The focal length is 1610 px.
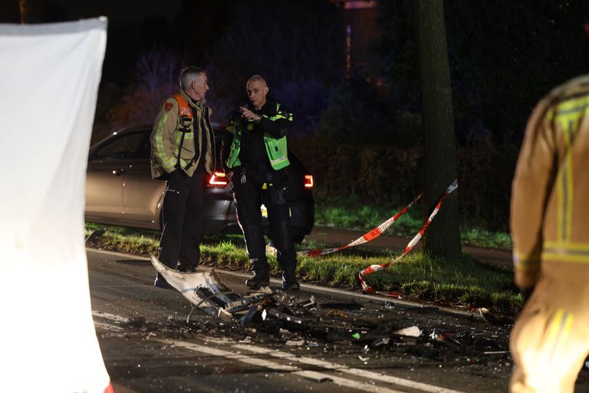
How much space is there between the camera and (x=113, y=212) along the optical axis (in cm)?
2035

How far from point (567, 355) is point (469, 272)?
10882mm

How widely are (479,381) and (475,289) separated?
5.06m

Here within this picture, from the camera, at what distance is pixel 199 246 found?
15976 millimetres

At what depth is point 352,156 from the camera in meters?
31.6

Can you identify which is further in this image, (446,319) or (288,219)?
(288,219)

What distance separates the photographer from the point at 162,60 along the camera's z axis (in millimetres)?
72282

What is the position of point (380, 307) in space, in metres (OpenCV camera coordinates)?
(0.74, 0.95, 13.81)

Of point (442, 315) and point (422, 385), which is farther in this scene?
point (442, 315)

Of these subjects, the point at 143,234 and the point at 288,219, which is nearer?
the point at 288,219

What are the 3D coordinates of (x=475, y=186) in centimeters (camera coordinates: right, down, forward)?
(297, -16, 2640)

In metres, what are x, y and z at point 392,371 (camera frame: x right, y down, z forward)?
(0.60, 1.07, 9.90)

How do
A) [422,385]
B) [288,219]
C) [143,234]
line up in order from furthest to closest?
[143,234] > [288,219] > [422,385]

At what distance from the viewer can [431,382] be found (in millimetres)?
9480

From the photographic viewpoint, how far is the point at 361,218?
27.8 m

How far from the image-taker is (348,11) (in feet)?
262

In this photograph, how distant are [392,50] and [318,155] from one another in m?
2.81

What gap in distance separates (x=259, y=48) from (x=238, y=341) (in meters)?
69.2

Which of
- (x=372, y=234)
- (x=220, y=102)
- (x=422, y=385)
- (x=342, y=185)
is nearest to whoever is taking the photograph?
(x=422, y=385)

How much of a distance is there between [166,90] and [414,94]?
27182mm

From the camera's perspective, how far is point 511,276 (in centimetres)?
1667

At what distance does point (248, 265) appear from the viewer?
57.3 feet

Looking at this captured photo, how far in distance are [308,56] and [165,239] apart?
64110mm
